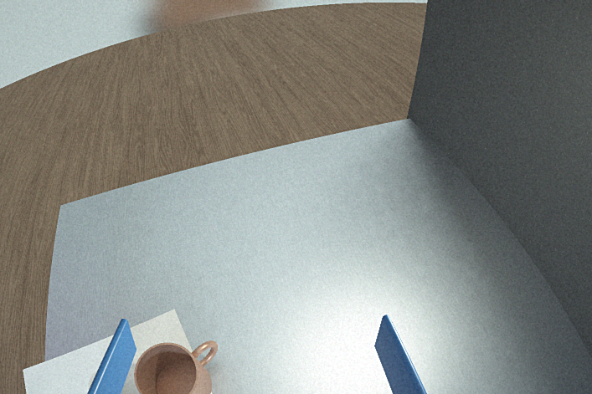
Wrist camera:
You're trying to reach the mug. Move left or right?
left
How far ahead along the tool axis is the mug from the TCP? A rough figure will do.
231mm
how far forward must the claw go to be level with point <174, 393>
A rough figure will do.
203mm
What's the horizontal offset of point <232, 314> from the tool tip in this view? A rough figure will do.
left by 32mm
How far must the arm move sideways so the gripper is aligned with point <174, 393>? A rough figure will do.
left by 115mm
Alignment to point <364, 357>, two components please: lateral and vertical. A rough figure will do.
right by 170mm, down by 288mm
